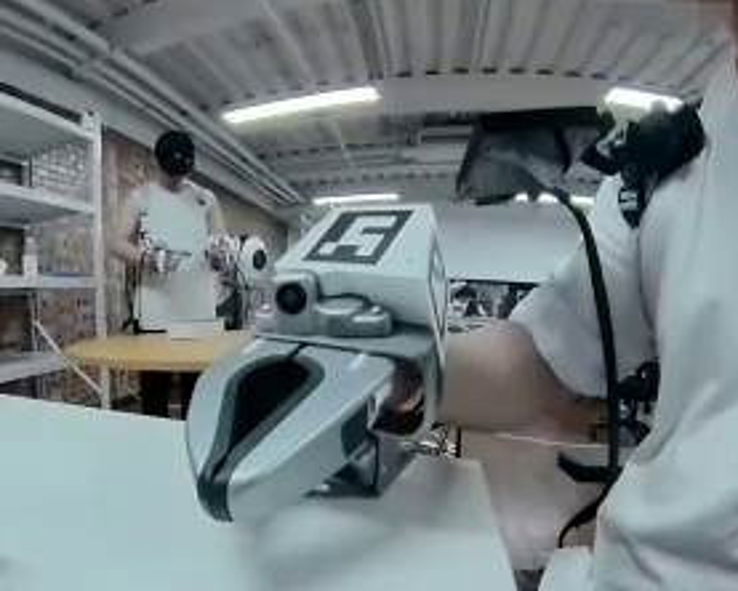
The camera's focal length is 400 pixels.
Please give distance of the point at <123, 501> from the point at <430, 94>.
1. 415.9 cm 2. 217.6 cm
1.
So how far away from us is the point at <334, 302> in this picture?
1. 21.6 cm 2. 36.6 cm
1.
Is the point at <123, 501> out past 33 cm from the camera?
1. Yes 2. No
2.
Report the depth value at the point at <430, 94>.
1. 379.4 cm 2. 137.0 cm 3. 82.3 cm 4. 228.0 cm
1.
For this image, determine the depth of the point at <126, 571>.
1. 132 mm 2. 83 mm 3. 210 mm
1.
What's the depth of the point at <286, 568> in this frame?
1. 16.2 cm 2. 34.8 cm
1.
